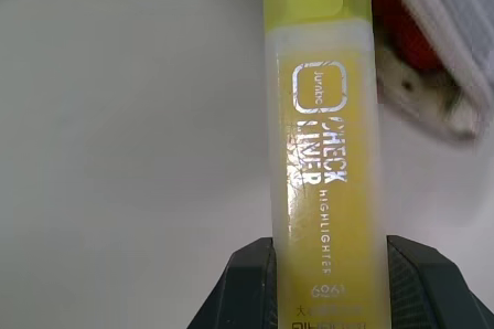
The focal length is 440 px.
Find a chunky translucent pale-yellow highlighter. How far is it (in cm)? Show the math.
Pixel: (323, 166)
Edges: (271, 165), (377, 160)
Apparent size = √((377 - 271)² + (165 - 160)²) = 106 px
Real size ≈ 2.2 cm
Depth = focal length · real size / apparent size = 440 · 2.2 / 106 = 9.1 cm
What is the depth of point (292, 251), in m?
0.090
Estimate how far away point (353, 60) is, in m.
0.093
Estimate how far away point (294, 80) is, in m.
0.093
